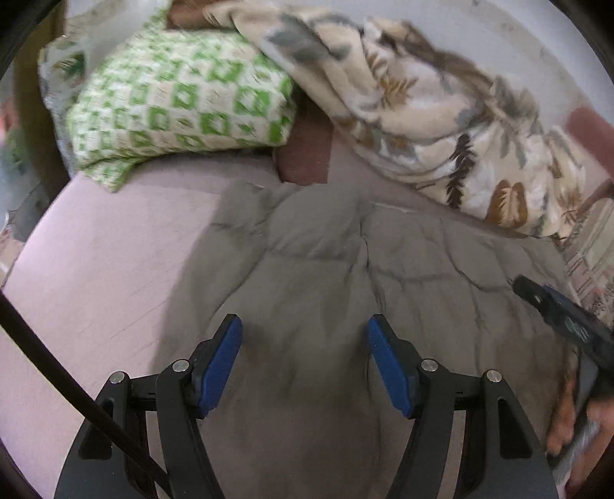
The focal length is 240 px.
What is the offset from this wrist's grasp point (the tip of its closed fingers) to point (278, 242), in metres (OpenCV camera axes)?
(-0.019, -0.045, 0.034)

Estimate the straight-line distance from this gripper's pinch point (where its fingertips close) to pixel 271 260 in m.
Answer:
0.047

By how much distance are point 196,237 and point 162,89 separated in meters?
0.223

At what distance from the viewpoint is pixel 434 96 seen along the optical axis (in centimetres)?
30.0

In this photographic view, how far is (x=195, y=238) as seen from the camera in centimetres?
28.7

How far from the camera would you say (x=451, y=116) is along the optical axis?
0.293m

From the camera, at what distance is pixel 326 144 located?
13.85 inches

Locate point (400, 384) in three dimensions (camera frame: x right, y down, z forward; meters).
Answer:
(0.033, 0.045, 0.070)

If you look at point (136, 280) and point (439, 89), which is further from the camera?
point (439, 89)

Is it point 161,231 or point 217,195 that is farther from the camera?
point 217,195

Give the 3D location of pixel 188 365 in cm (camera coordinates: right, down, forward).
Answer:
(-4.3, 3.9, 7.1)

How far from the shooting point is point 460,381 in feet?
0.205

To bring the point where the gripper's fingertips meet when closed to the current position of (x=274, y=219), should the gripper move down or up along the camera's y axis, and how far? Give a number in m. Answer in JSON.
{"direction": "up", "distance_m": 0.063}

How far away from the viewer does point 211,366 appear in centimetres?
7.4

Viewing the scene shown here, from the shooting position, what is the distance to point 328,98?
266 mm

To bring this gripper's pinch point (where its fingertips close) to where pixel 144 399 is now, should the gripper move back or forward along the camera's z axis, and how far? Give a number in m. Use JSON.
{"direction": "back", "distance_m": 0.075}

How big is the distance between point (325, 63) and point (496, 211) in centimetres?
40.0

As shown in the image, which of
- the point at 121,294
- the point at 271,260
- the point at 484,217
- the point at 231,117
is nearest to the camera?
the point at 271,260

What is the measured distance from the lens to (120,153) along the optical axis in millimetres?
297

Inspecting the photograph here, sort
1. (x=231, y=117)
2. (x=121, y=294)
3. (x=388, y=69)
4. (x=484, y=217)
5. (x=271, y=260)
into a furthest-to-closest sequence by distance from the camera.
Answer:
(x=484, y=217)
(x=388, y=69)
(x=231, y=117)
(x=121, y=294)
(x=271, y=260)

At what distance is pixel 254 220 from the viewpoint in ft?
0.578

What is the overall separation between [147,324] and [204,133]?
25.2 cm

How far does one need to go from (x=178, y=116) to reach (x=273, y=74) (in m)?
0.138

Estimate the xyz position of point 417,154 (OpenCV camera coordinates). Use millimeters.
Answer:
(174, -159, 315)

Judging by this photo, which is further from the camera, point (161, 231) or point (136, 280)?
point (161, 231)

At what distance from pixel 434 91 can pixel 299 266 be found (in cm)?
40.8

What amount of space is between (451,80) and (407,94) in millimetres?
119
